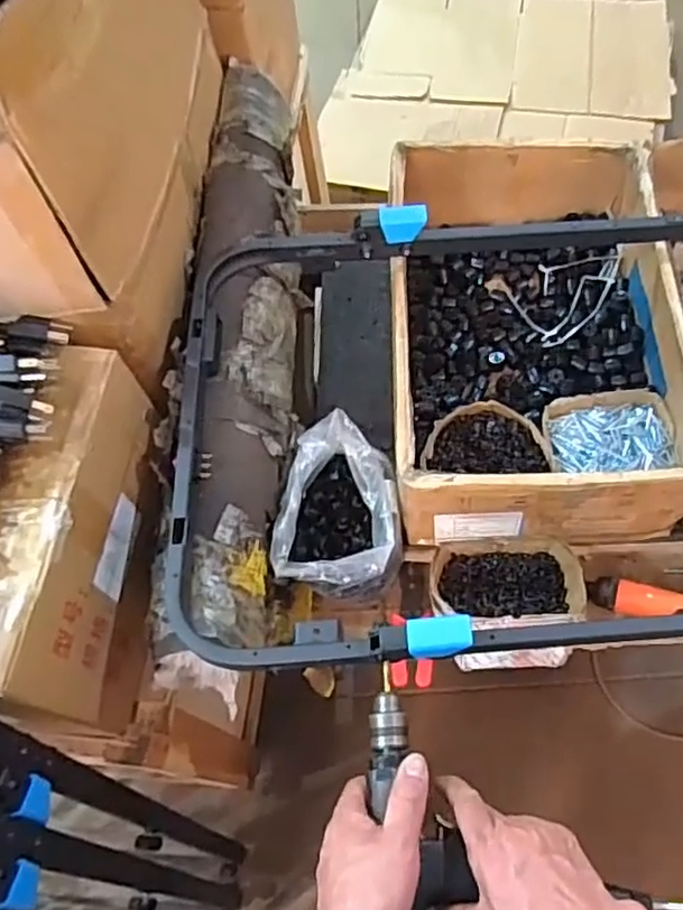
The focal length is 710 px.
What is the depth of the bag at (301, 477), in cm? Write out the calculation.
Edges: (335, 408), (335, 597)
Physical size ≈ 22.1 cm
Apparent size = 597 - 408 = 189 px
Depth = focal length · physical size / apparent size = 710 · 22.1 / 189 = 83.0 cm
